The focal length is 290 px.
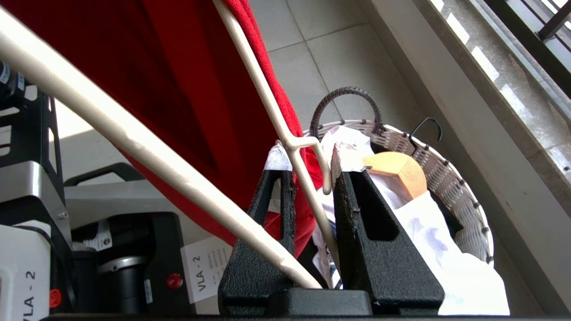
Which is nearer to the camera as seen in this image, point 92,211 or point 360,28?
point 92,211

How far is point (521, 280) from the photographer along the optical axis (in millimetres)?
712

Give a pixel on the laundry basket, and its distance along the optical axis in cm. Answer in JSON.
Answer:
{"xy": [445, 178], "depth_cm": 49.3}

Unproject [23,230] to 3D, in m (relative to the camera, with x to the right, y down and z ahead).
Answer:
(-0.314, 0.081, 0.341)

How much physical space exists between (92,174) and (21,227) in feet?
1.155

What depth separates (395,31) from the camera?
95.0 centimetres

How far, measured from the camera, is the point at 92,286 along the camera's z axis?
0.453 m

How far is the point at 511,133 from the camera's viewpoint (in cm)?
60.4

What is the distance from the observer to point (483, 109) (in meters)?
0.665

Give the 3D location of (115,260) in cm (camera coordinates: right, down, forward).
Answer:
(-36.1, 20.5, 60.1)

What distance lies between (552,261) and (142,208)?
0.872m

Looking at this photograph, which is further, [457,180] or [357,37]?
[357,37]

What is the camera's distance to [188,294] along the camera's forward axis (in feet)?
1.702

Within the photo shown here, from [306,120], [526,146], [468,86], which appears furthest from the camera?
[306,120]

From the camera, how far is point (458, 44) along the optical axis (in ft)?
2.216

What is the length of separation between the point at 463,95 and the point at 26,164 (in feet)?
2.865

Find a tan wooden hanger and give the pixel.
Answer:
[396,171]

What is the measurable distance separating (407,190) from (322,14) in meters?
0.943

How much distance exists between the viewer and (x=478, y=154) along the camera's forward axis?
0.740 m
